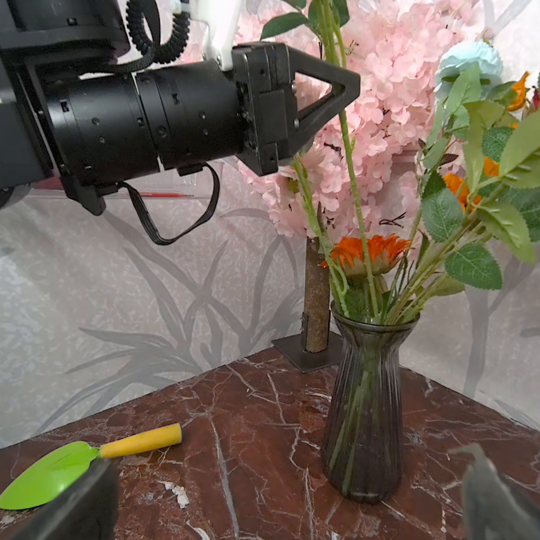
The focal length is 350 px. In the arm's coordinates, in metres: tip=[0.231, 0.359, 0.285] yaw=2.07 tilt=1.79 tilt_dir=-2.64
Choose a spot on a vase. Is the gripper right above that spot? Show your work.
Vase: at (362, 439)
Spot straight below the gripper: below the image
Offset right in the image ≈ 0.081 m
Offset up in the image ≈ 0.267 m
Image right, in the arm's axes = (cos(yaw), sin(yaw)) = (cos(2.07), sin(2.07)) = (-0.479, 0.878)
Image up, in the arm's axes = (-sin(yaw), cos(yaw)) = (-0.878, -0.479)
Move = offset right × image right + offset up × image up = 0.081 × (-0.479, 0.878) + 0.267 × (-0.878, -0.479) = (-0.273, -0.057) m
New position = tip + move = (0.231, 0.359) + (-0.273, -0.057) = (-0.042, 0.302) m
Length of the move = √((-0.273)² + (-0.057)²) = 0.279 m
Lined up (within 0.02 m)? 0.279 ≥ 0.02, so no
